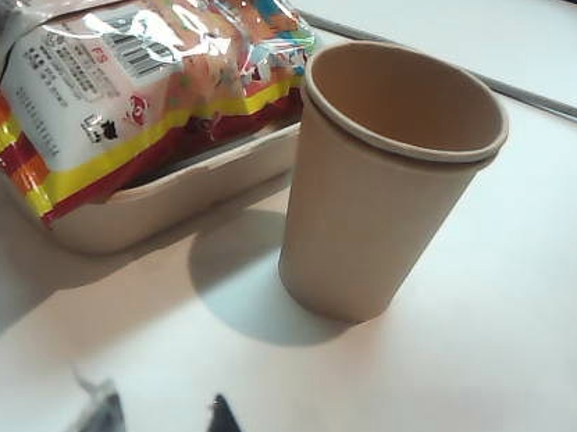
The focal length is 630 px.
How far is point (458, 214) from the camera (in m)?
0.340
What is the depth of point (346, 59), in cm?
25.7
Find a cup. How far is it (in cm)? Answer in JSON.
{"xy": [401, 128], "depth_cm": 27.1}
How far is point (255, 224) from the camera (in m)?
0.309
